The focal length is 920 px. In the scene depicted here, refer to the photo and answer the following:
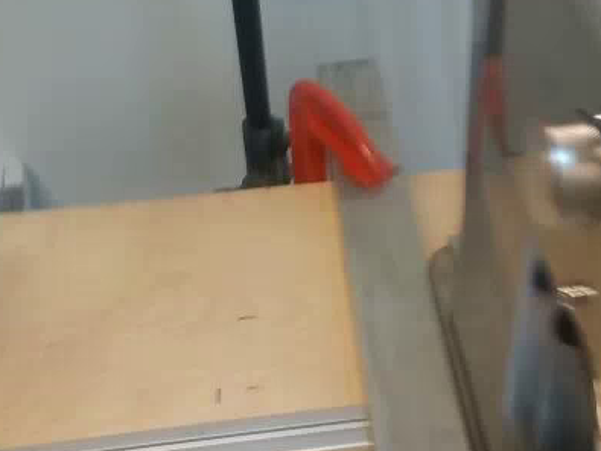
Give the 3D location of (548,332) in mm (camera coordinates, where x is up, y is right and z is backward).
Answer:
(-48, 111, -415)

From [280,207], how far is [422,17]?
354 mm

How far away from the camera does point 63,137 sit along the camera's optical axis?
1.13 meters

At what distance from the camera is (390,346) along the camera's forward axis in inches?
22.09

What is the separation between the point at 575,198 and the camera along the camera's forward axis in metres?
0.31

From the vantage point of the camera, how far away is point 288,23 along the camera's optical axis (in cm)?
101.2

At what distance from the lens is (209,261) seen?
71.0cm

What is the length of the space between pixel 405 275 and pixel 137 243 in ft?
0.77

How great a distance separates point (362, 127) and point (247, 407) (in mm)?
255

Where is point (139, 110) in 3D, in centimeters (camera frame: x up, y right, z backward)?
(13.5, -19.0, -109.3)

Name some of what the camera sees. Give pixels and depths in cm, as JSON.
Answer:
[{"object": "aluminium rail", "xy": [180, 450], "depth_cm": 55.2}, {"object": "red clamp handle", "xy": [332, 134], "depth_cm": 71.6}, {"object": "table", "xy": [134, 325], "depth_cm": 66.4}]

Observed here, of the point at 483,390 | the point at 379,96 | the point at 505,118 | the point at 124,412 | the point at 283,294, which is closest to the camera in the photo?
the point at 505,118

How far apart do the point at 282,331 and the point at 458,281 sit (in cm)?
16.2

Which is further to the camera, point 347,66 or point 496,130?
point 347,66

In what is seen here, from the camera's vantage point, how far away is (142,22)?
3.354ft

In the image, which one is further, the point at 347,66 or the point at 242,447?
the point at 347,66

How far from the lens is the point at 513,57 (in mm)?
391

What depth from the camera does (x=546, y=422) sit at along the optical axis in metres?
0.46
